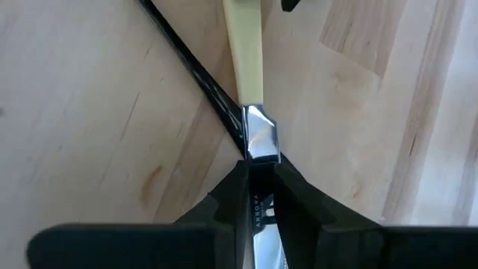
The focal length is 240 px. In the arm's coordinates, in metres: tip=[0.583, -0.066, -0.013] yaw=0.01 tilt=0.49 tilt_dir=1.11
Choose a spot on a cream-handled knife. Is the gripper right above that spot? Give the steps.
Cream-handled knife: at (246, 63)
Going straight down, the gripper lands at: (261, 174)
Offset right in the picture ≈ -0.012 m
Offset up in the picture ≈ 0.044 m
Picture right, in the arm's axes = (cos(yaw), sin(yaw)) = (cos(0.01), sin(0.01)) = (1.000, 0.010)
Picture up, in the arm's axes = (-sin(yaw), cos(yaw)) = (-0.010, 1.000)
Move = offset right * picture right + offset up * picture up = -0.012 * (1.000, 0.010) + 0.044 * (-0.010, 1.000) = (-0.012, 0.044) m
Target = tip + move = (0.583, -0.066) + (-0.012, 0.044) = (0.571, -0.022) m
Distance to move = sqrt((-0.012)^2 + 0.044^2) = 0.046 m
Lined up (within 0.02 m)? 0.046 >= 0.02, so no
